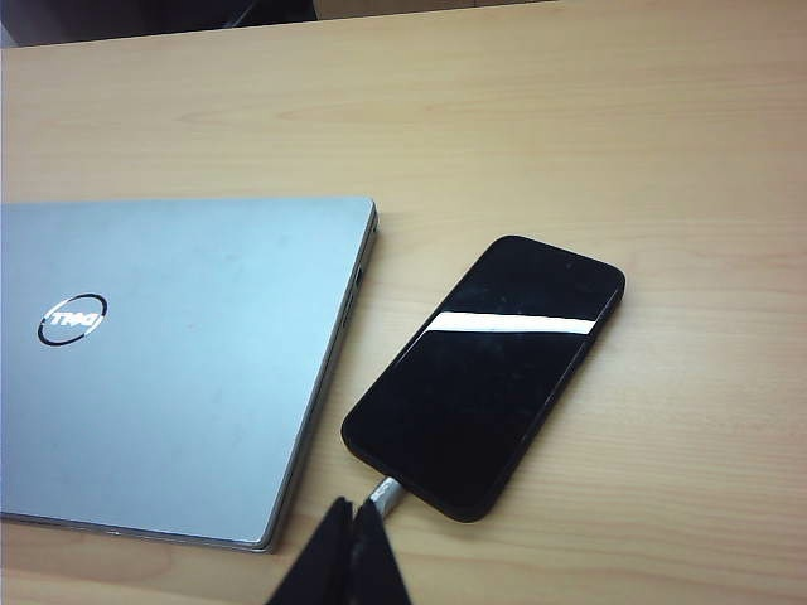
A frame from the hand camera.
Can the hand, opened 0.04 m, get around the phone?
No
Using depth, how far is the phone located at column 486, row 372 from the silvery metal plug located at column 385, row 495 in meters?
0.076 m
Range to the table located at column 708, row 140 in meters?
0.406 m
